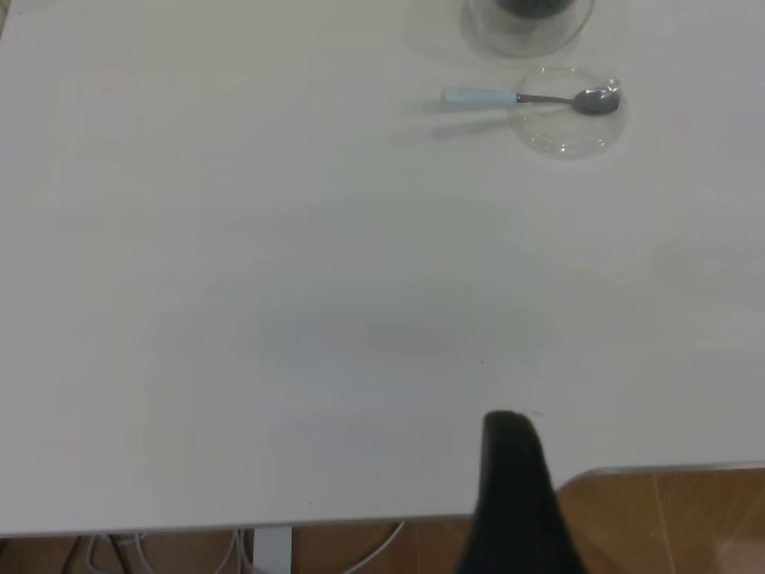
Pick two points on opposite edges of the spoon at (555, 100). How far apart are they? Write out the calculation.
Physical size: about 13.8 cm
Endpoints: (442, 100), (619, 100)
Apparent size = 619 - 442 = 177 px
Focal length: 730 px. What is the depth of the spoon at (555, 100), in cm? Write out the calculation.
Distance from the camera = focal length * physical size / apparent size = 730 * 13.8 / 177 = 56.9 cm
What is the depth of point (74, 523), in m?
0.46
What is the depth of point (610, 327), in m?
0.50
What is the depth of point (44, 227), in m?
0.54
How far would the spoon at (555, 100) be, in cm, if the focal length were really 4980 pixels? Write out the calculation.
Distance from the camera = focal length * physical size / apparent size = 4980 * 13.8 / 177 = 388.3 cm
